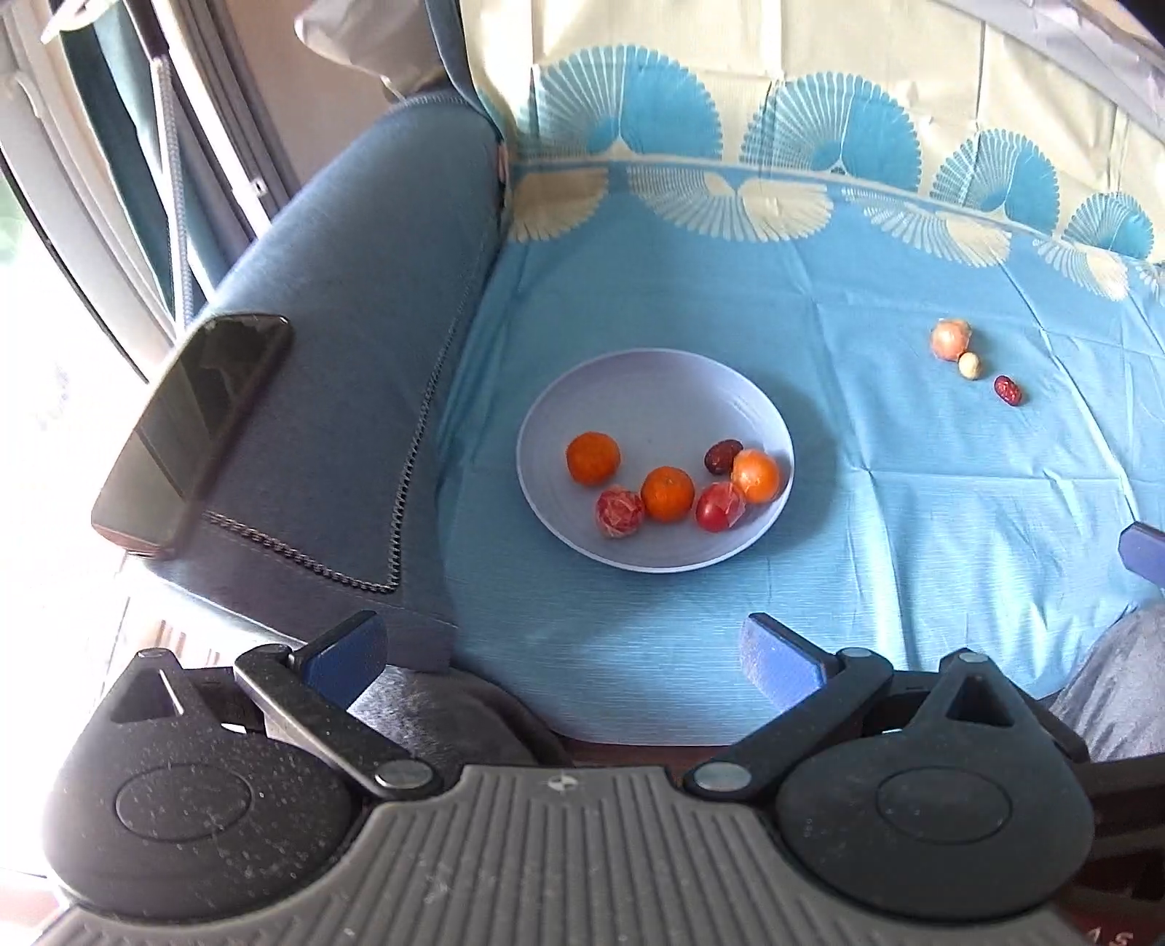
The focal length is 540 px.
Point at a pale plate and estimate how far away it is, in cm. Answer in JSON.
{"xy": [661, 402], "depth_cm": 42.0}
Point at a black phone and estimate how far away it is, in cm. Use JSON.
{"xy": [164, 468], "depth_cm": 22.7}
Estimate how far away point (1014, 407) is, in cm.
38.6
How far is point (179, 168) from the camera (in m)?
0.469
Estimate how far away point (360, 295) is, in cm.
34.5
